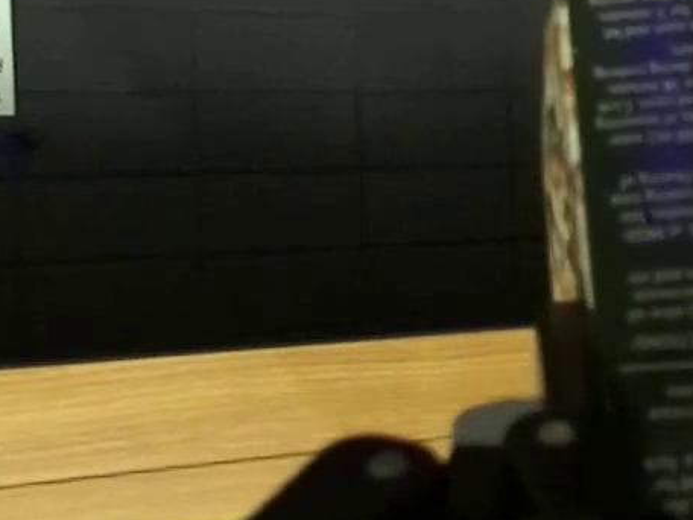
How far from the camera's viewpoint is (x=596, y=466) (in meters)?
0.12

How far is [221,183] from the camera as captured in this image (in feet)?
2.21

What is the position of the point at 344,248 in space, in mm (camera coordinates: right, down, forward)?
(0, -7, 690)

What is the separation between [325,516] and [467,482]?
0.79 inches

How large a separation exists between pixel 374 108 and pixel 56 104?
0.18 meters

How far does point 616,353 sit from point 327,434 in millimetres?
278

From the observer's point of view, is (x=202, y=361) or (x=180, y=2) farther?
(x=180, y=2)

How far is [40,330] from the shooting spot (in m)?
0.65

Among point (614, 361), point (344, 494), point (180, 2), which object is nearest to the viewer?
point (344, 494)

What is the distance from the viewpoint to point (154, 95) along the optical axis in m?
0.67

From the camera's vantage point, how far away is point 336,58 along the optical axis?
2.256 feet

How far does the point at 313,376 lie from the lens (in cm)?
40.2

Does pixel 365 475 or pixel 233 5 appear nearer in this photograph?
pixel 365 475

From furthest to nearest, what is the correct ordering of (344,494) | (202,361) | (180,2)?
(180,2) > (202,361) > (344,494)

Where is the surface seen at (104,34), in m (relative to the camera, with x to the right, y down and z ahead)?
(-0.135, -0.128, 0.659)

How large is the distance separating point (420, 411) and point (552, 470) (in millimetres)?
297

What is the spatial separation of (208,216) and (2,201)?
0.363 feet

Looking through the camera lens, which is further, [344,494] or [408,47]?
[408,47]

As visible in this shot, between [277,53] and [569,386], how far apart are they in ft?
1.85

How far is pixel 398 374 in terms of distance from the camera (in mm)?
409

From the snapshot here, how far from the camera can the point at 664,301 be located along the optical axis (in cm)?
13.4

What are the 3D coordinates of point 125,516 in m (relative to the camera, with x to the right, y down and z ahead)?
(-0.073, 0.086, 0.389)

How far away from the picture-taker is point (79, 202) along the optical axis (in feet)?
2.16
